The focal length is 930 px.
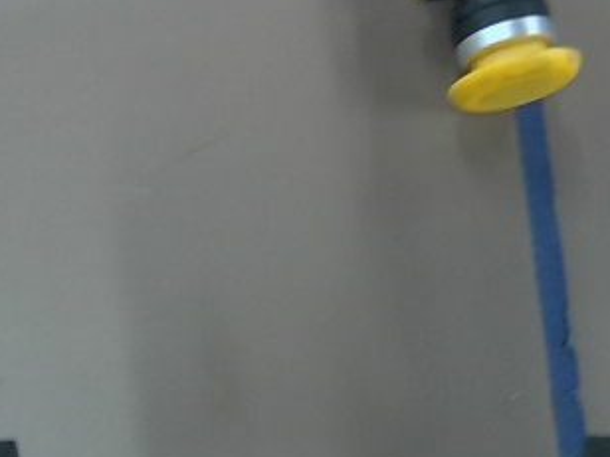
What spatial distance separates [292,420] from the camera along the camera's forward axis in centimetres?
28.0

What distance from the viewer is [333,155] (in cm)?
29.5

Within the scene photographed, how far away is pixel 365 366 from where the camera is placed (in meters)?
0.286

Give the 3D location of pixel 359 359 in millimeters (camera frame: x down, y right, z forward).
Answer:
(40, 17, 286)

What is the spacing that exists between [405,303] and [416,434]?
1.58 inches

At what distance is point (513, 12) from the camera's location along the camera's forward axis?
28.0 cm

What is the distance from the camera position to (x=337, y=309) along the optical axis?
287 mm

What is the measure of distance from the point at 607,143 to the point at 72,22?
0.177 metres

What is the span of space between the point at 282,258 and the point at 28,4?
112 mm

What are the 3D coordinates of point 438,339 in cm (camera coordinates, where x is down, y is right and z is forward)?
(3.5, 4.1, 29.2)

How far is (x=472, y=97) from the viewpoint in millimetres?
286

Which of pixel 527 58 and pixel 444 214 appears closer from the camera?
pixel 527 58

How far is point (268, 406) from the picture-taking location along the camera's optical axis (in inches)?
10.98

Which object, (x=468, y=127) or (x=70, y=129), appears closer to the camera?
(x=70, y=129)

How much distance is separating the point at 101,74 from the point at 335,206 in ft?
0.275

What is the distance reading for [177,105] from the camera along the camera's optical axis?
0.288 m

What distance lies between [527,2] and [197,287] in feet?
0.426

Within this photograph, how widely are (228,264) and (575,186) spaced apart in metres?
0.116

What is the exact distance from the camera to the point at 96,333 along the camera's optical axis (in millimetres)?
273

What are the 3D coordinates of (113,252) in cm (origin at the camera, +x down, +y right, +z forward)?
(0.7, -5.8, 27.8)

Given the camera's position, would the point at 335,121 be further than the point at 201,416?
Yes
